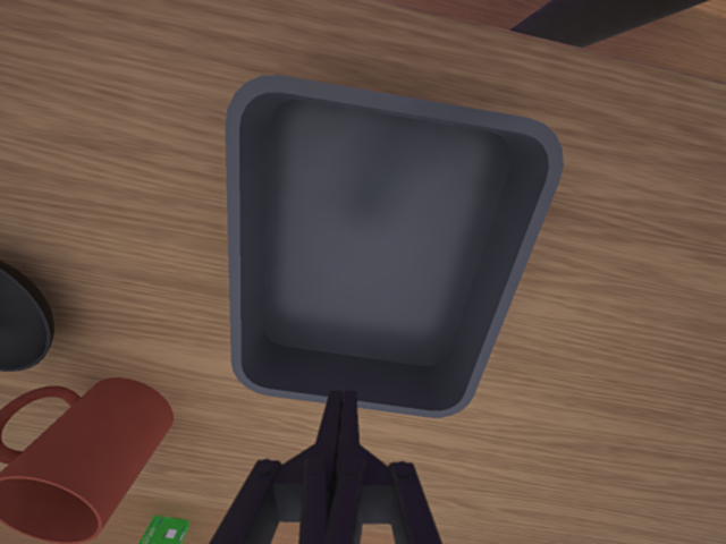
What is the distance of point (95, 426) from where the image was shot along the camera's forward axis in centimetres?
28.1

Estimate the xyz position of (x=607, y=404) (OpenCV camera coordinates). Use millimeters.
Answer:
(248, 134, 325)

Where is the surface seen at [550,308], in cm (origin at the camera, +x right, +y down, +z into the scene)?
(16.5, 3.2, 28.1)

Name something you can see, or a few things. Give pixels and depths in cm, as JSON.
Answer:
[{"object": "mug", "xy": [81, 459], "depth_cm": 25.8}, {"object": "bin", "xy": [376, 240], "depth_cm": 25.7}]

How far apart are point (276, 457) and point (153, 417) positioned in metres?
0.140

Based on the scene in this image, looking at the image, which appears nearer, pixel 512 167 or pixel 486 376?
pixel 512 167

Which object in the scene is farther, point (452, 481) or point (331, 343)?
point (452, 481)

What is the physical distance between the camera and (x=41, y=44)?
0.211 meters

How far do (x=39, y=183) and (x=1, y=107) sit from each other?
0.173ft

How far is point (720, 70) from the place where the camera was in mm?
882

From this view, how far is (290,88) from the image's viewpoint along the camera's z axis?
0.549ft

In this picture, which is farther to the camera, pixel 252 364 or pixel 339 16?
pixel 252 364

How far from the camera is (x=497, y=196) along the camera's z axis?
24.0 cm

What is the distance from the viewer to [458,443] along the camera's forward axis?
0.355m

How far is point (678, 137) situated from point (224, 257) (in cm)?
34.9

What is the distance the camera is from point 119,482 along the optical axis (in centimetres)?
27.5

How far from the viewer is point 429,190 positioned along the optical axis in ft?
0.786

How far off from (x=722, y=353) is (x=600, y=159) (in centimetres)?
23.3
